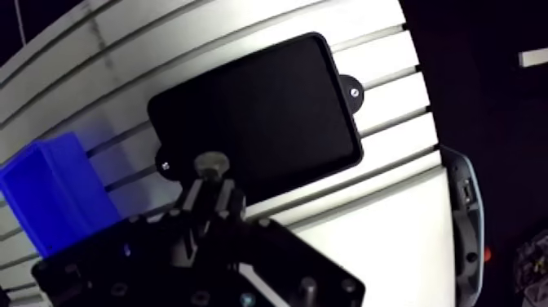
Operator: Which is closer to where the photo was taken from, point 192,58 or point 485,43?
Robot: point 192,58
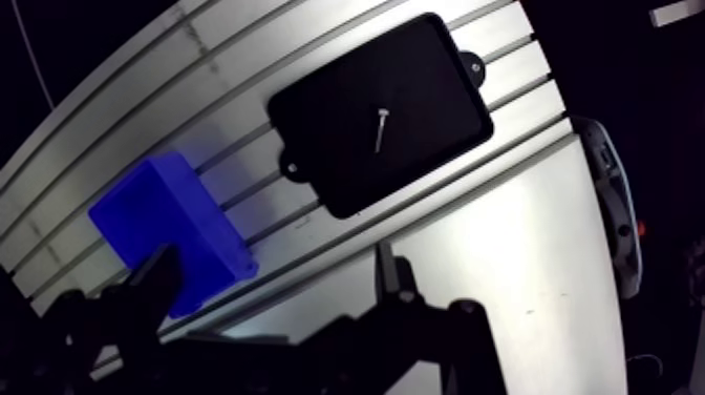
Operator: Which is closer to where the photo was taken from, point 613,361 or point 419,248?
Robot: point 419,248
